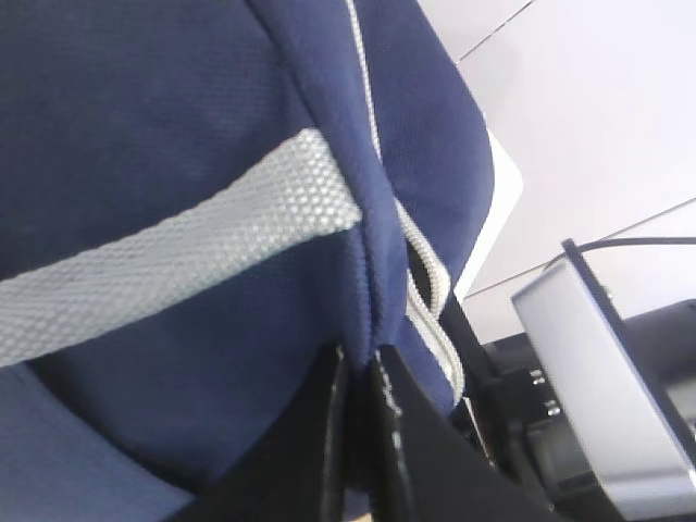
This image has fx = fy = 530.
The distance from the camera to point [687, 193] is 776 millimetres.
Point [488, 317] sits 1280 millimetres from the camera.
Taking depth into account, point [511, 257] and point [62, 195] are 951 millimetres apart.
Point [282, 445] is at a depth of 83 millimetres.
